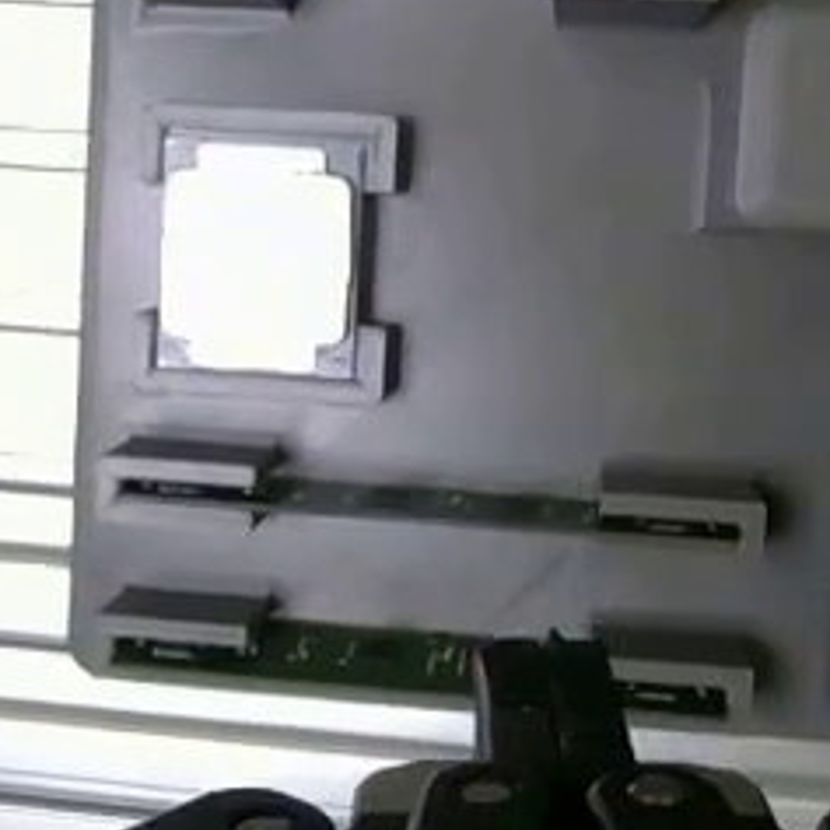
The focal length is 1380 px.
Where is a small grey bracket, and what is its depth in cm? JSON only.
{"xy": [660, 509], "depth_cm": 29.3}
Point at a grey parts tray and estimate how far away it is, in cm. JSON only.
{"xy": [628, 415], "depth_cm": 31.1}
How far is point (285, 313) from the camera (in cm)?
30.5
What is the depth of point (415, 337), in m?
0.315
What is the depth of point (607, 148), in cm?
30.9
